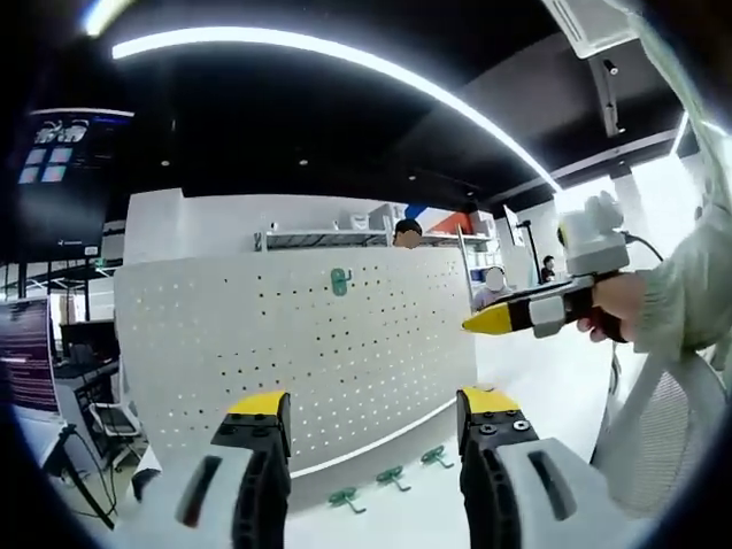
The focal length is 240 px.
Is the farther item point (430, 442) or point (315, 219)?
point (315, 219)

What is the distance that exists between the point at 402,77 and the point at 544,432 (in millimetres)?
2075

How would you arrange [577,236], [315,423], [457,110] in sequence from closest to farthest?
[577,236] < [315,423] < [457,110]

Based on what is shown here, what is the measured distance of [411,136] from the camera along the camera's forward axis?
257.5 cm

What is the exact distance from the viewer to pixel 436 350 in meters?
0.485

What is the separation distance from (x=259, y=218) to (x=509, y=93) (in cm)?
336.8

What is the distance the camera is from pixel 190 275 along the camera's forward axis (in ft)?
0.900

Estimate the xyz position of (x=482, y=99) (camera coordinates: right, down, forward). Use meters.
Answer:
(1.293, -1.995, 1.986)

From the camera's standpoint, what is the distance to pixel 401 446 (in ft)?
1.171

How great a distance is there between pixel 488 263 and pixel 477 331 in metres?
4.449

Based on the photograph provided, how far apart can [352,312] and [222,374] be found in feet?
0.749

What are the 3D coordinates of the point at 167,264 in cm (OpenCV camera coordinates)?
(-27.9, -1.6, 25.6)

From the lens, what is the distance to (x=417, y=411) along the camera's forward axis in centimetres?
43.3

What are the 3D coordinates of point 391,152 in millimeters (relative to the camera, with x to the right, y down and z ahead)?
(312, -1549, 2795)

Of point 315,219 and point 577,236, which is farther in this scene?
point 315,219

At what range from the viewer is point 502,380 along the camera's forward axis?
524 millimetres

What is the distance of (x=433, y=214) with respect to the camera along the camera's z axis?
4697mm

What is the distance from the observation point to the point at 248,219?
2641 millimetres

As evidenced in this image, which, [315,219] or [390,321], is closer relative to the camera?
[390,321]

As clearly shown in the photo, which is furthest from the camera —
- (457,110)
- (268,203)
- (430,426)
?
(268,203)

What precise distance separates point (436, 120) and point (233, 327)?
293.5 cm

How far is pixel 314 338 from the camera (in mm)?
356

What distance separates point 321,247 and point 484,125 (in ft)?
8.008
